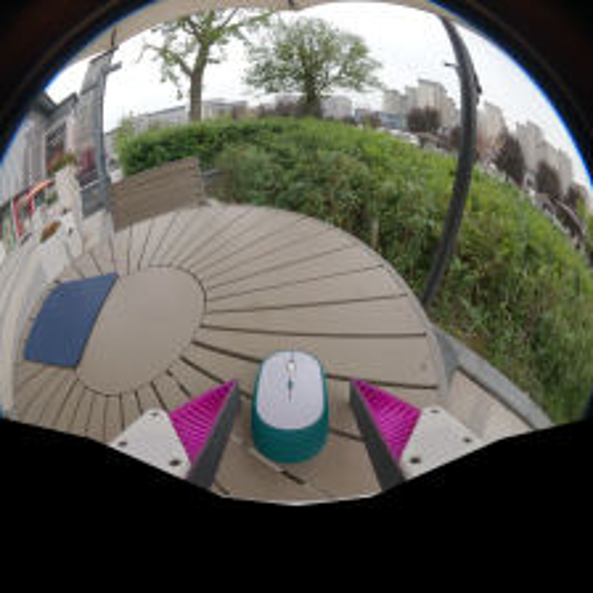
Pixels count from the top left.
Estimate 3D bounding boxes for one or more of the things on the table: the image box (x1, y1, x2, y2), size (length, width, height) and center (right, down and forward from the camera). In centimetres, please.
1. teal and white computer mouse: [251, 349, 328, 463]; [9.6, 5.6, 3.1]; [-0.4, 8.8, 17.2] cm

